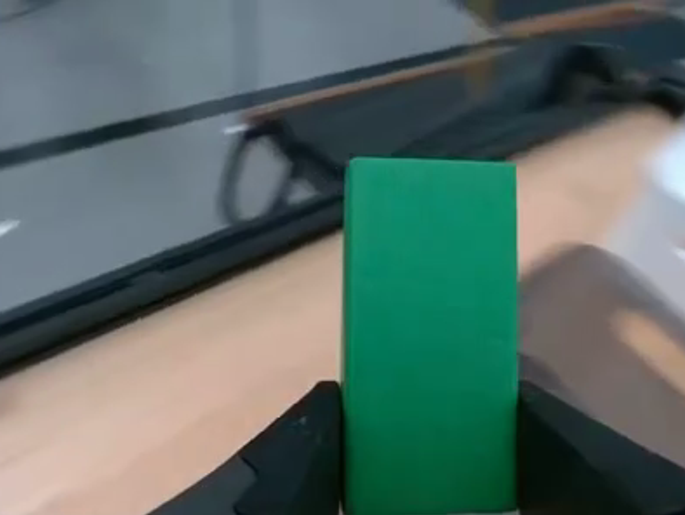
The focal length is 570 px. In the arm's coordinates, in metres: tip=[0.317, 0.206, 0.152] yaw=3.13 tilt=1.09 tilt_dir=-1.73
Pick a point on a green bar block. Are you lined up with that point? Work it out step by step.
Green bar block: pixel (428, 331)
Spot straight below the gripper: (420, 416)
Gap right in the image ≈ -0.007 m
Gap up in the image ≈ 0.001 m
Image right, in the arm's axes = (cos(yaw), sin(yaw)) = (cos(3.13), sin(3.13)) = (-1.000, 0.012)
Image up, in the arm's axes = (-sin(yaw), cos(yaw)) = (-0.012, -1.000)
Move = gap right × image right + gap up × image up = -0.007 × (-1.000, 0.012) + 0.001 × (-0.012, -1.000) = (0.007, -0.001) m
Target = tip + move = (0.317, 0.206) + (0.007, -0.001) = (0.324, 0.205) m
Distance to move = √(0.007² + (-0.001)²) = 0.007 m
Lined up (within 0.02 m)? 0.007 < 0.02, so yes
